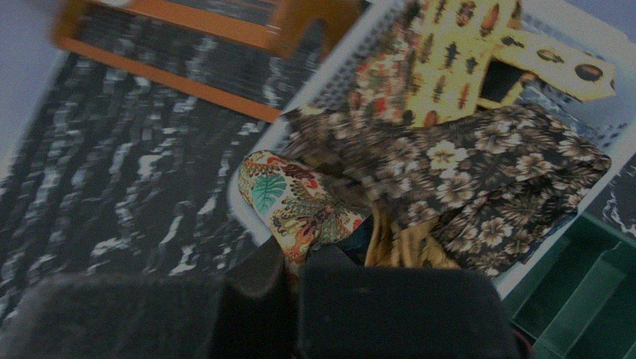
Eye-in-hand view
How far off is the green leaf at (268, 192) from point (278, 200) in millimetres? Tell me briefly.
Straight-line distance, point (278, 200) to the green leaf at (268, 192): 5 millimetres.
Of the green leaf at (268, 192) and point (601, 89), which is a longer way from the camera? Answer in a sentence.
From the camera's viewpoint, the farther of the green leaf at (268, 192) and point (601, 89) is point (601, 89).
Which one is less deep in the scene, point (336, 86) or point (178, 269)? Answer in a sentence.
Looking at point (336, 86) and point (178, 269), the camera sits closer to point (336, 86).
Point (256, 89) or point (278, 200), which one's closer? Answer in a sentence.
Of point (278, 200) and point (256, 89), the one in front from the camera's view is point (278, 200).
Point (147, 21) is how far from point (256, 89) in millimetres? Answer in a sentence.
Measured in 3D, the distance from point (256, 89) to point (147, 21) is 237 millimetres.
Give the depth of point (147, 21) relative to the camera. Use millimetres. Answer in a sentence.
Point (147, 21) lies at roughly 522 millimetres from the camera.
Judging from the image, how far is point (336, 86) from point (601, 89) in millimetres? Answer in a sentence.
Between point (336, 86) and point (601, 89), the distance is 232 millimetres.
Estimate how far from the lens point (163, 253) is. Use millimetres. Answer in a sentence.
Point (163, 253) has a depth from the camera of 468 millimetres.
